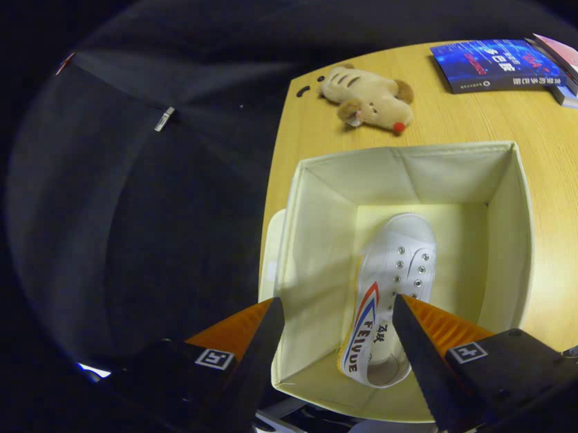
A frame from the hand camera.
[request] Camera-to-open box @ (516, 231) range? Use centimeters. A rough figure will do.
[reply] The open box @ (516, 231) sits about 11 centimeters away.
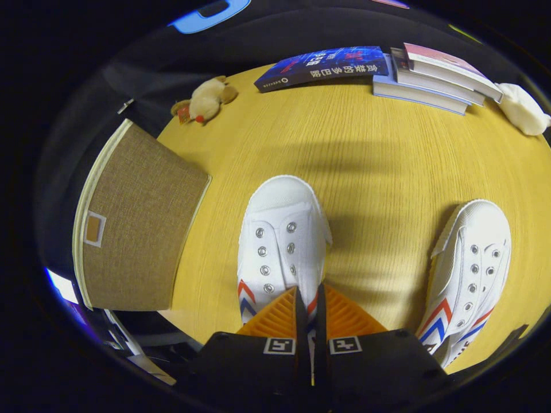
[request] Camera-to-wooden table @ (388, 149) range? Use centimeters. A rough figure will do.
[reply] The wooden table @ (388, 149) sits about 18 centimeters away.
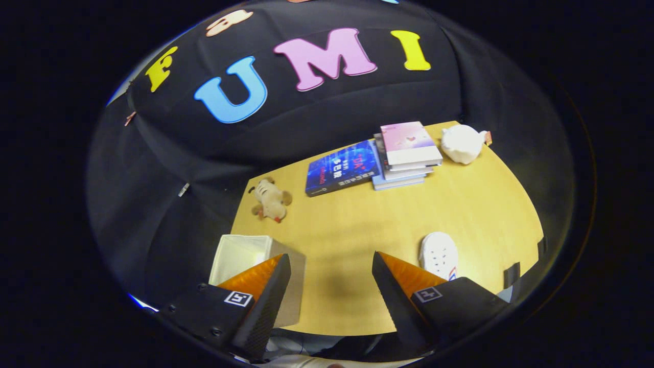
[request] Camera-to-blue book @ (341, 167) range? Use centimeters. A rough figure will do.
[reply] The blue book @ (341, 167) sits about 57 centimeters away.
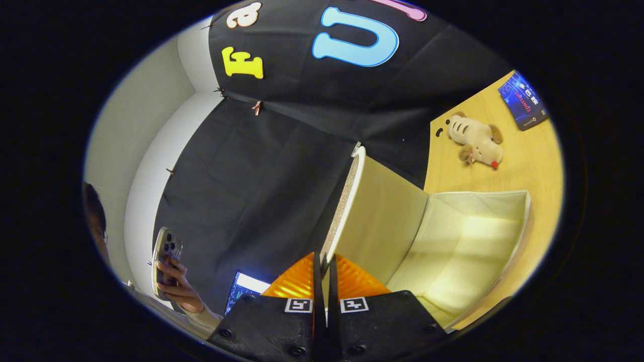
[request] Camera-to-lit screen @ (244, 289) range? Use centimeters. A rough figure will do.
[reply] The lit screen @ (244, 289) sits about 59 centimeters away.
